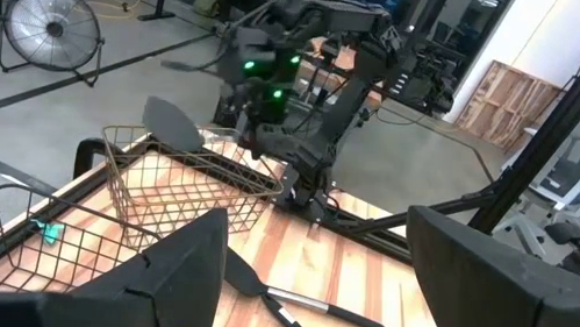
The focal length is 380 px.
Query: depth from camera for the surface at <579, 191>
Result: approximately 2.80 m
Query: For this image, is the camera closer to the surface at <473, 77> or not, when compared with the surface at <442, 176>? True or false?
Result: false
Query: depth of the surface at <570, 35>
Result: approximately 4.75 m
